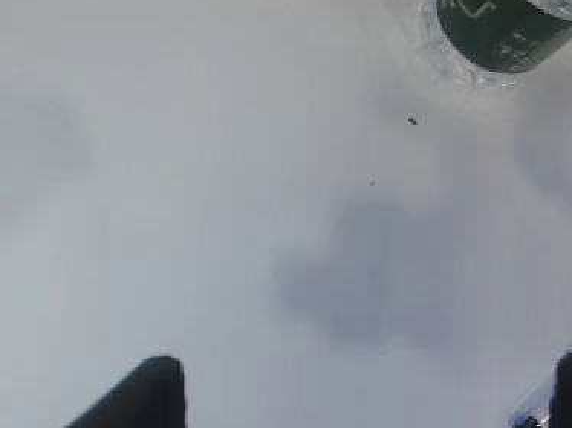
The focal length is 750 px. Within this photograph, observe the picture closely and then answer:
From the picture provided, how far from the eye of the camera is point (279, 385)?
306mm

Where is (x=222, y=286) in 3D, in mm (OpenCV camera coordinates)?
(-26, 29, 309)

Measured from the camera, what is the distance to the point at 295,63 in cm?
33.2

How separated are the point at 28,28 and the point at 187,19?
0.205 feet

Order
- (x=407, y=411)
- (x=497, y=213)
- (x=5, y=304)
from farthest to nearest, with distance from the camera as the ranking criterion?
(x=497, y=213) > (x=407, y=411) > (x=5, y=304)

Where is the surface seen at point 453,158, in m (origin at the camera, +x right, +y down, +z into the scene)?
(0.077, -0.026, 0.340)

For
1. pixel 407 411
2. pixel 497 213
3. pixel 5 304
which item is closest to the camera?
pixel 5 304

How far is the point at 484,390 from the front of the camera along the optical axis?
32.4 centimetres

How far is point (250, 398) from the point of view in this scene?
30.3cm

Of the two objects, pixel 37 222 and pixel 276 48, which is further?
pixel 276 48

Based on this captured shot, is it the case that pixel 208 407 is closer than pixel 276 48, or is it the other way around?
pixel 208 407

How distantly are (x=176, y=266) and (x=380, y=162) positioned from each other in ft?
0.326

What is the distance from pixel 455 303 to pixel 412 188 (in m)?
0.054

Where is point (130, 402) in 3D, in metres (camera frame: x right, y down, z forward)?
(-0.020, 0.025, 0.102)

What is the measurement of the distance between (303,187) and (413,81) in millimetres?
74

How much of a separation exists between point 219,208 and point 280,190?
0.089 feet

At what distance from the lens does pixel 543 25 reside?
10.87 inches

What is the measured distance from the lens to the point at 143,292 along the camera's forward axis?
0.302 m

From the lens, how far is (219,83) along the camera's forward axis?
32.4cm

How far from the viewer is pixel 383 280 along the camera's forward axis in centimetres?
32.3

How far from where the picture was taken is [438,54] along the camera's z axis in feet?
1.105
